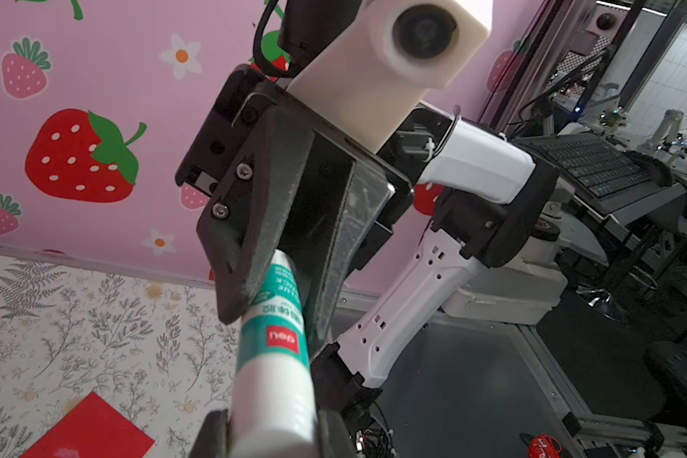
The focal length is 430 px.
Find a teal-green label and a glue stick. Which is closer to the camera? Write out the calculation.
Teal-green label: at (271, 333), depth: about 11.1 cm
Glue stick: at (275, 455), depth: about 8.1 cm
Depths: 8.1 < 11.1
Closer: glue stick
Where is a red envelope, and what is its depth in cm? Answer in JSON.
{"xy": [92, 447], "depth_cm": 50.6}
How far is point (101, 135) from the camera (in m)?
0.677
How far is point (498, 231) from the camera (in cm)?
43.4
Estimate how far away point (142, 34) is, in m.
0.608
